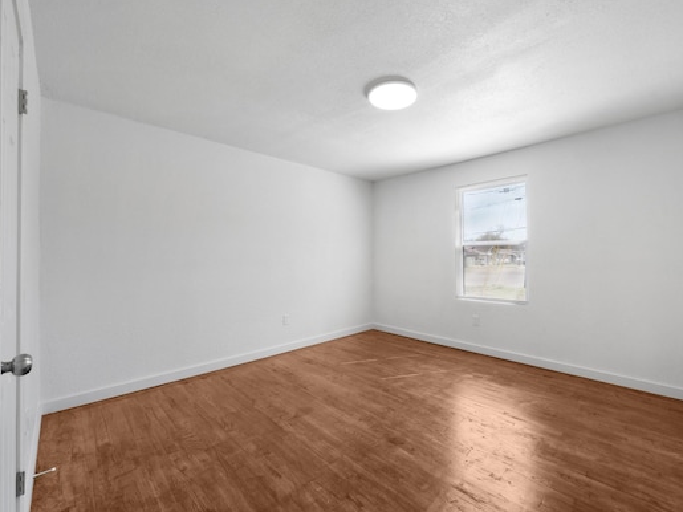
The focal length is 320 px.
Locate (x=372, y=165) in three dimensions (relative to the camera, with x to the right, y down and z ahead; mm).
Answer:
(462, -1286, 4546)

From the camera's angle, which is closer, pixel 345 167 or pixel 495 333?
pixel 495 333

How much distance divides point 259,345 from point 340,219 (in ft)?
7.24

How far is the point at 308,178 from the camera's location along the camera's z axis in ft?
15.1

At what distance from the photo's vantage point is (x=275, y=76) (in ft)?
7.93

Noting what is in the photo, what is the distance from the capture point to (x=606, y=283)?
2982 mm

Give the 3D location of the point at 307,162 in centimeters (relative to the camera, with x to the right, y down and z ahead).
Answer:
(-45, -128, 448)

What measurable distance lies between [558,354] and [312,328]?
122 inches

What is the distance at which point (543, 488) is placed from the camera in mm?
1628

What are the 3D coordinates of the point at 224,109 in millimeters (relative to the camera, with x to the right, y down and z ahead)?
(-1017, -1297, 2965)

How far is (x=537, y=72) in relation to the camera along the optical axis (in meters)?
2.20

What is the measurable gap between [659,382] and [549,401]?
1.10 metres

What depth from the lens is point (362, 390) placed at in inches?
117

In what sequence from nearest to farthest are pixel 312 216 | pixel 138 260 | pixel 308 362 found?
1. pixel 138 260
2. pixel 308 362
3. pixel 312 216

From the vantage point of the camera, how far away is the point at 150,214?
3307mm

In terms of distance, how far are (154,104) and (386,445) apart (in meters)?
3.31

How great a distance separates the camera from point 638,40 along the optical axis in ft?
6.05

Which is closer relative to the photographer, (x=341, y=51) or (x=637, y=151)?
(x=341, y=51)

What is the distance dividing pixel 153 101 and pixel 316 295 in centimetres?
288

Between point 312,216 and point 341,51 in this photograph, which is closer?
point 341,51

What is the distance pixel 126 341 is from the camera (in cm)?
314

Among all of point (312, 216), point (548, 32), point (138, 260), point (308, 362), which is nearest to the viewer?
point (548, 32)

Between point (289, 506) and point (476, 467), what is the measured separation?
3.64 feet
